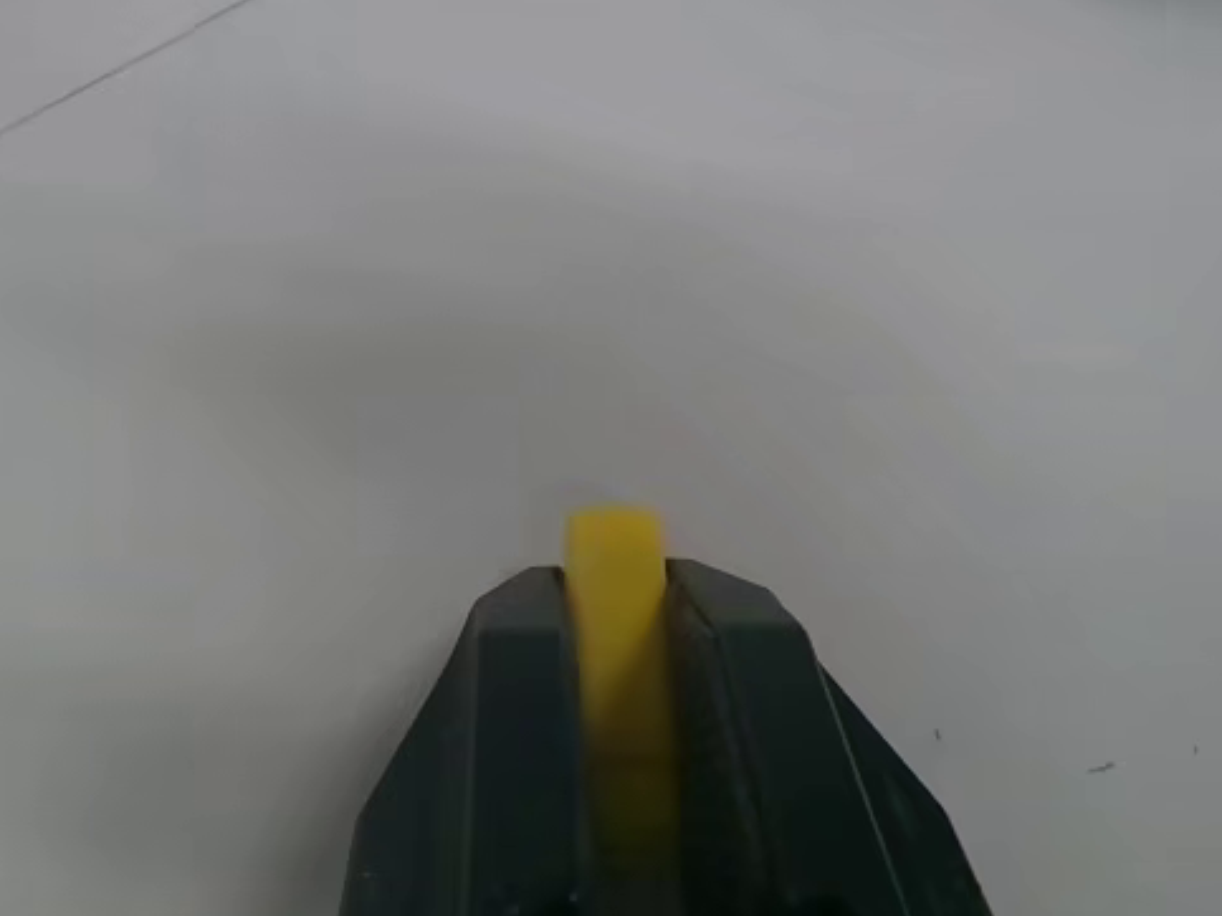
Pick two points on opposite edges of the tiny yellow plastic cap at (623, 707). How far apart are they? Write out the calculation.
Real size ~ 3.2 cm
Edges: (611, 504), (633, 870)
Apparent size = sqrt((633 - 611)**2 + (870 - 504)**2) = 367 px
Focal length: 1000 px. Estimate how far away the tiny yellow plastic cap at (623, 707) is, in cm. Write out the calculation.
Depth = focal length * real size / apparent size = 1000 * 3.2 / 367 = 8.7 cm
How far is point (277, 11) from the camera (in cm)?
16.7
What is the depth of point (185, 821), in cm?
9.1
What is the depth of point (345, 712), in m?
0.097
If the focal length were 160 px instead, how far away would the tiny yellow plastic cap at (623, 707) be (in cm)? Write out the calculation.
Depth = focal length * real size / apparent size = 160 * 3.2 / 367 = 1.4 cm
